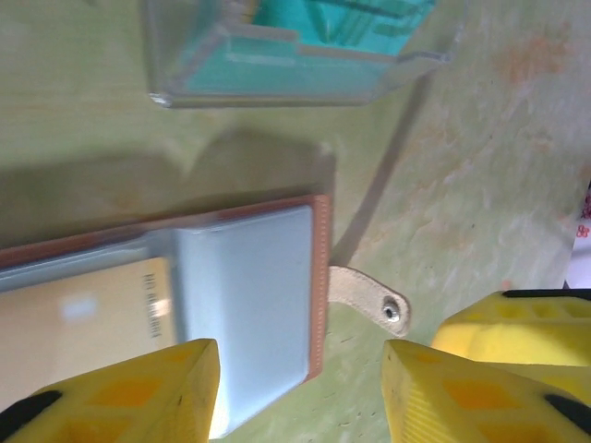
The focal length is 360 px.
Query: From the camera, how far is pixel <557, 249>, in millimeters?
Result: The camera is 487 mm from pixel <557, 249>.
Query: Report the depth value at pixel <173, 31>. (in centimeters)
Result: It's roughly 11.7 cm from the lens.
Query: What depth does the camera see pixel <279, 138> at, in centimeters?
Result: Pixel <279, 138> sits about 15.5 cm away.
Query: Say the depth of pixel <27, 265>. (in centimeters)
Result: 10.1 cm or so.
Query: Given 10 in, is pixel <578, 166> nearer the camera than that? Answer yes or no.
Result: No
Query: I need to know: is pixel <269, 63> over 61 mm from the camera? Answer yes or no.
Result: Yes
